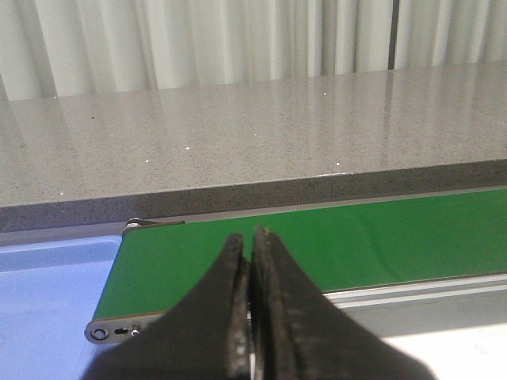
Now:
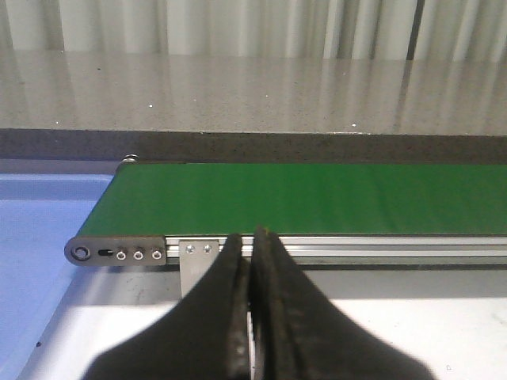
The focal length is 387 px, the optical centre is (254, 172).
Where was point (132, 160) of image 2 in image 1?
[136, 224]
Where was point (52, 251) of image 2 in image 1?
[72, 322]
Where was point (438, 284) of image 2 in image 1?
[425, 319]
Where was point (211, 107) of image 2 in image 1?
[204, 155]
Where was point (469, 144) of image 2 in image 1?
[446, 172]
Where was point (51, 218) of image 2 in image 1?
[67, 285]
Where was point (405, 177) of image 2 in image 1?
[387, 217]
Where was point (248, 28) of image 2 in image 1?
[232, 57]
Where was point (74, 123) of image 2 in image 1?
[78, 191]
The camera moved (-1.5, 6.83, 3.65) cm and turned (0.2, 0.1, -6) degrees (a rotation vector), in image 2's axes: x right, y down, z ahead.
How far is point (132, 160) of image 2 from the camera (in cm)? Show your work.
Same point in image 1: (136, 224)
Lens distortion: small
Corrected for the turn = (136, 224) rotated by (-0.2, -0.1, 6) degrees = (130, 213)
Parallax in y = 213 - 160 = 53 px
Pixels from centre = 213 - 172 = 41 px
Depth = (focal length × move down - pixels from centre × move ahead) / parallax = (387 × 6.83 - 41 × 3.65) / 53 = (2643.21 - 149.65) / 53 = 2493.56 / 53 = 47.0 cm
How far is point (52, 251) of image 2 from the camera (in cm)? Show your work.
Same point in image 1: (72, 322)
Lens distortion: small
Corrected for the turn = (72, 322) rotated by (-0.2, -0.1, 6) degrees = (56, 304)
Parallax in y = 304 - 251 = 53 px
Pixels from centre = 304 - 172 = 132 px
Depth = (focal length × move down - pixels from centre × move ahead) / parallax = (387 × 6.83 - 132 × 3.65) / 53 = (2643.21 - 481.8) / 53 = 2161.41 / 53 = 40.8 cm
